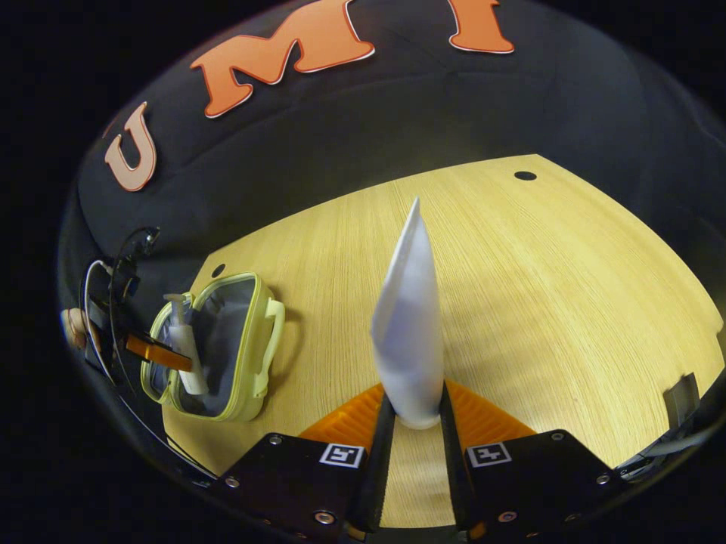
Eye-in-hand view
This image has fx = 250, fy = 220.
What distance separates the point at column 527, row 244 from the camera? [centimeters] 32.0 centimeters
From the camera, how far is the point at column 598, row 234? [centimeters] 27.0 centimeters
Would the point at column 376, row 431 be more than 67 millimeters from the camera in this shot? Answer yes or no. yes
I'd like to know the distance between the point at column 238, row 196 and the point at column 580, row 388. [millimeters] 800 millimeters
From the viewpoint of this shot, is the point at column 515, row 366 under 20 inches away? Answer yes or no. yes
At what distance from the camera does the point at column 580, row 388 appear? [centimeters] 15.3 centimeters
